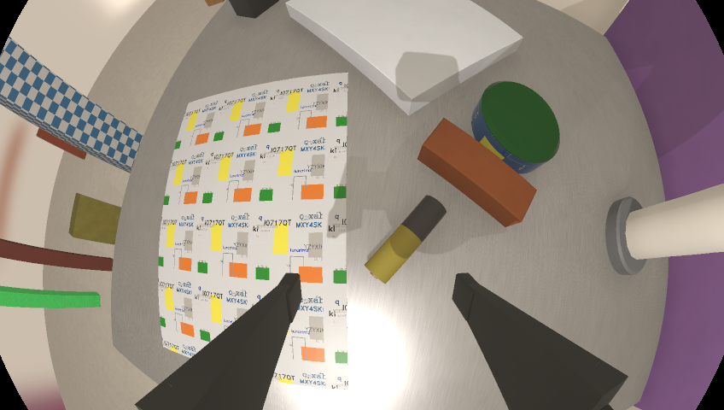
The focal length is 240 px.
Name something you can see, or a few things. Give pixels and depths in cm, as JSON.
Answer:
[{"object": "battery", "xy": [405, 239], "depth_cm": 16.6}, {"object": "box", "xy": [410, 42], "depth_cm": 20.0}, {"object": "can", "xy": [516, 125], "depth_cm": 16.5}, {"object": "block", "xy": [477, 173], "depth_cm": 16.4}]

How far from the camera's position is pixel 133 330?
17.8 cm

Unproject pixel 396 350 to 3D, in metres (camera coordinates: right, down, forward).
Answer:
(0.027, 0.114, 0.167)

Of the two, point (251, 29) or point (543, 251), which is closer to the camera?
point (543, 251)

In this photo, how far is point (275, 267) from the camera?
0.187 m

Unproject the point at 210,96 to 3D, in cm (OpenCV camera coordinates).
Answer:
(-18.5, -13.2, 23.7)

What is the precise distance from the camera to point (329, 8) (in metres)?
0.223

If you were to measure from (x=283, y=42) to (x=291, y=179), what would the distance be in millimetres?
192

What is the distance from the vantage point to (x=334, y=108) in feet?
0.712

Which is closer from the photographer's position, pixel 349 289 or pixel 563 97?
pixel 349 289

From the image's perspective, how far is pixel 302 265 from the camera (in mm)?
187

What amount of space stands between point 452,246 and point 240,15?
1.453ft

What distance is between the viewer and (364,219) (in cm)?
19.2

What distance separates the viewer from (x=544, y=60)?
22.3 centimetres

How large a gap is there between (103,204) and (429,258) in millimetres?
1627

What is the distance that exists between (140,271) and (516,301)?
0.391 metres

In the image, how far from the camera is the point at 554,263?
6.71 inches

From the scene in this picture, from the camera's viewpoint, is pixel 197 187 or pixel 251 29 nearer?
pixel 197 187
